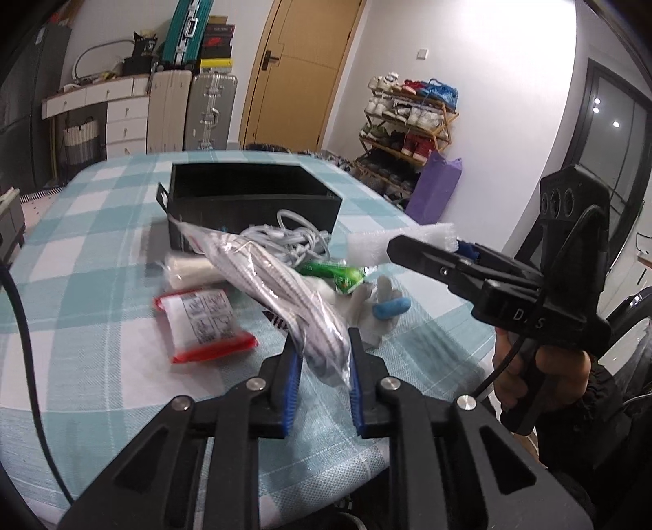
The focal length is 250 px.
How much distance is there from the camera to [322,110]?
2.271 metres

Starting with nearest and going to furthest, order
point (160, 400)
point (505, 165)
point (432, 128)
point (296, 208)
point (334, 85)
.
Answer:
point (160, 400) < point (296, 208) < point (505, 165) < point (432, 128) < point (334, 85)

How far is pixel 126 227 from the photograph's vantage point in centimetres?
23.8

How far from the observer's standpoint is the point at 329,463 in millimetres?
120

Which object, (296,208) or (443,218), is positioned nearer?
(296,208)

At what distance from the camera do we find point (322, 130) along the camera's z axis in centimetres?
244.8

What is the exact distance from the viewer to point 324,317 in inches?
4.22

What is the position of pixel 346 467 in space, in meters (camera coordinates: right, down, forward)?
(0.014, 0.122, 0.120)

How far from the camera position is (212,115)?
1428 millimetres

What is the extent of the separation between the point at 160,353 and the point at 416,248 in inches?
7.41

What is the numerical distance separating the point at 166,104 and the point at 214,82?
376 mm

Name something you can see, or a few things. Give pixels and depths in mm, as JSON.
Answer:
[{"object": "green packet", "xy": [337, 275], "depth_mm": 216}, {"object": "red-edged packet", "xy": [203, 323], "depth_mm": 153}]

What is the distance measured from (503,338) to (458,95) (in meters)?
1.747

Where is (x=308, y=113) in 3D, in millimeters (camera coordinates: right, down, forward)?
(-170, -1640, 2236)

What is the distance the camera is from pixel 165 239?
0.243 metres

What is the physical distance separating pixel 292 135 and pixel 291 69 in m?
0.733

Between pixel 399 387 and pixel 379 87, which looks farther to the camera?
pixel 379 87

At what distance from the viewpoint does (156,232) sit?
0.248 metres
